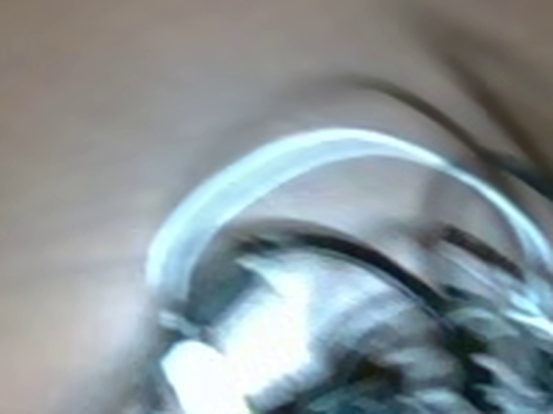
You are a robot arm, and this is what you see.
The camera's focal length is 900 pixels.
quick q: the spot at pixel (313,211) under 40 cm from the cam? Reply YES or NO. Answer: YES
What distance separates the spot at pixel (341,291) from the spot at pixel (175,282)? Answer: approx. 5 cm
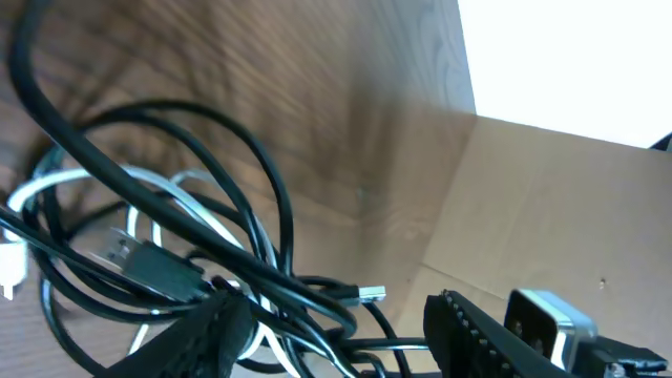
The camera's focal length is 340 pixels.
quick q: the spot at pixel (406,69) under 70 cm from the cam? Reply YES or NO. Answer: YES
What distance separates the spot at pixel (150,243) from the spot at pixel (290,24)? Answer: approx. 16 cm
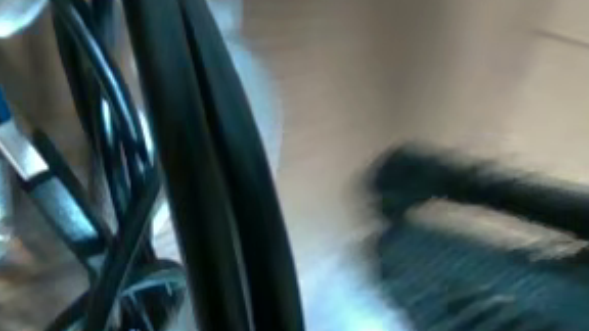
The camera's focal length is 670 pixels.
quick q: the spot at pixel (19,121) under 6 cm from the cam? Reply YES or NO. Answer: NO
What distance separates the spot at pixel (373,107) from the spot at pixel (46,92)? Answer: approx. 24 cm
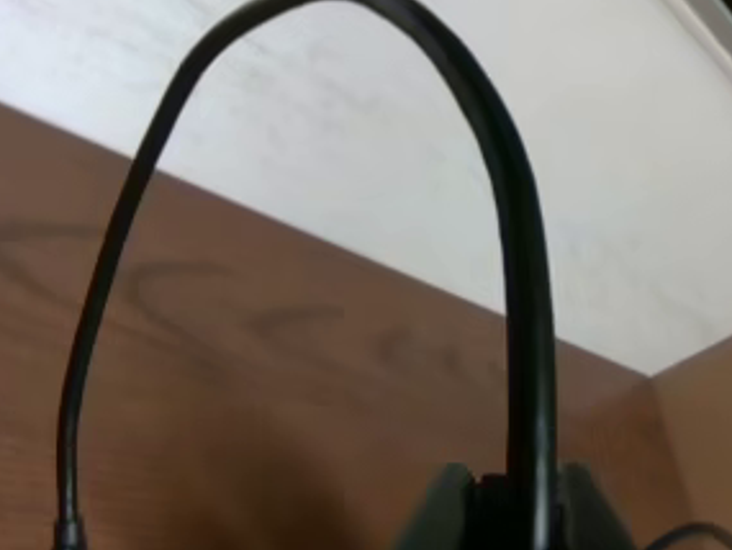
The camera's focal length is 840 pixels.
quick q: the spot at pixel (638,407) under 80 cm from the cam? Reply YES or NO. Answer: NO
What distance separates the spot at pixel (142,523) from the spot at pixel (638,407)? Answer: approx. 74 cm
